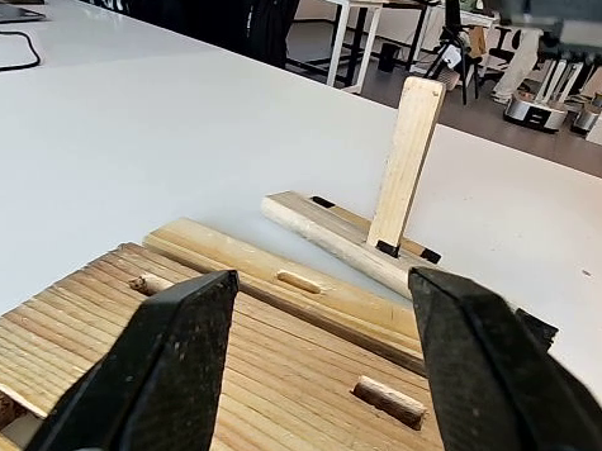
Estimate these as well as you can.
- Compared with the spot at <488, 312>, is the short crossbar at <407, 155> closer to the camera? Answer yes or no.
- no
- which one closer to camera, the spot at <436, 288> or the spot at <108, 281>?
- Should be the spot at <436, 288>.
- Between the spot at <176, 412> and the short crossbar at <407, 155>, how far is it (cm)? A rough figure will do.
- I get 22 cm.
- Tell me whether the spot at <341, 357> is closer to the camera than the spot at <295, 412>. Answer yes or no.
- no
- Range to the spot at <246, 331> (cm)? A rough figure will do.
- 20 cm from the camera.
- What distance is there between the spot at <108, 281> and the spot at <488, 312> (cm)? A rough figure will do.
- approx 20 cm
